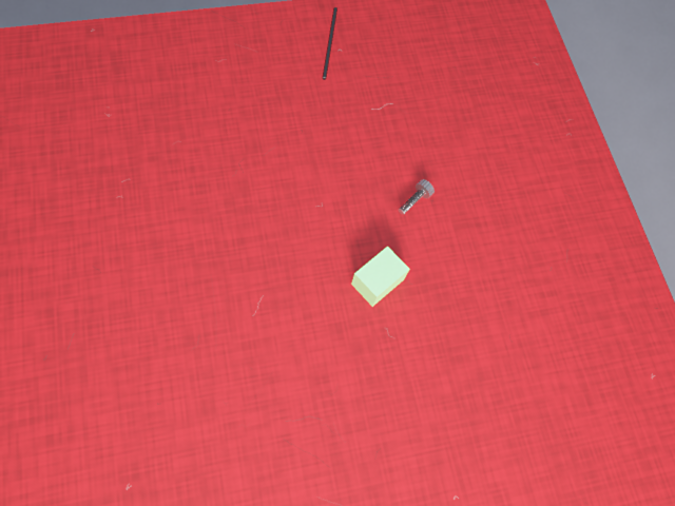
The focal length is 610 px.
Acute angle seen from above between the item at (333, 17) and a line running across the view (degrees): 83
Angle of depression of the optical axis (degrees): 67
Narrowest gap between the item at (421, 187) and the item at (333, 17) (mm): 121
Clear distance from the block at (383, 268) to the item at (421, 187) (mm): 37
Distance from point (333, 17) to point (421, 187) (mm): 182
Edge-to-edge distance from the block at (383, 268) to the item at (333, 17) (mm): 165
